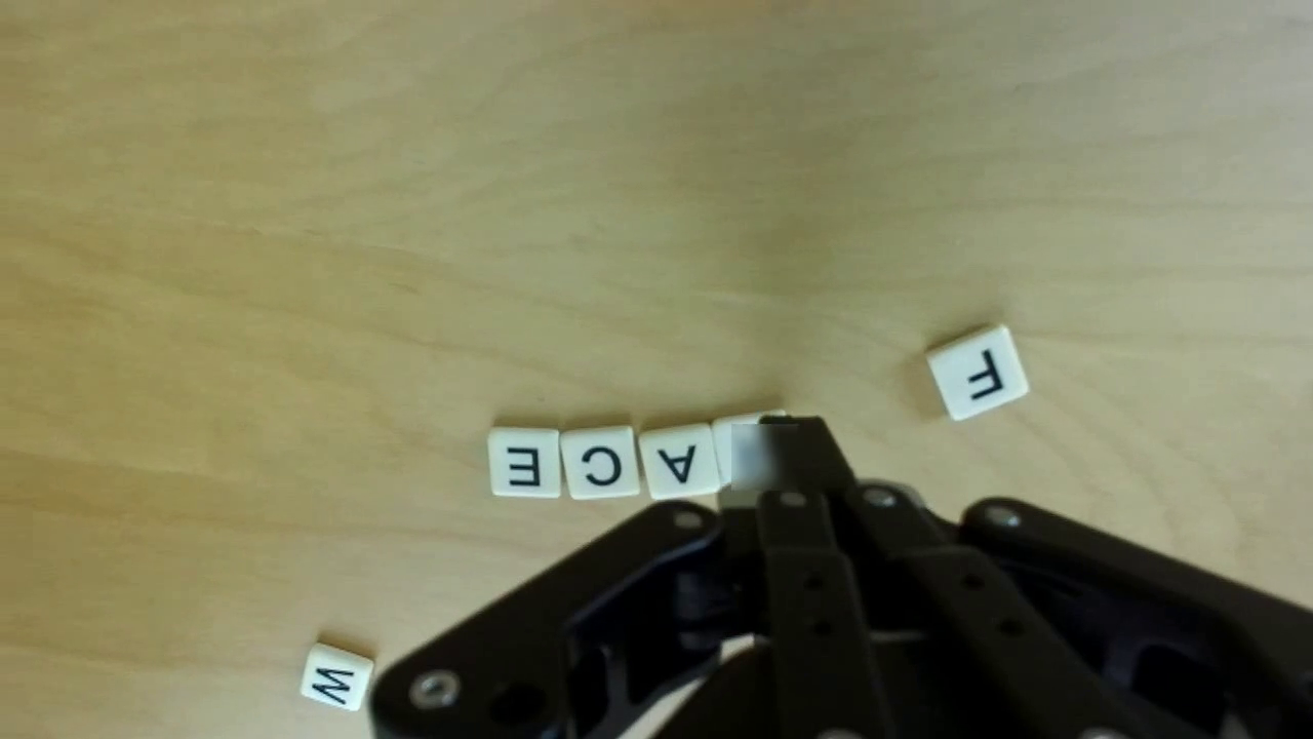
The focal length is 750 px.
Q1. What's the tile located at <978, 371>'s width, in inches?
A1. 0.8 in

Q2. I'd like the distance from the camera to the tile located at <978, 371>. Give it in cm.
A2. 17.9 cm

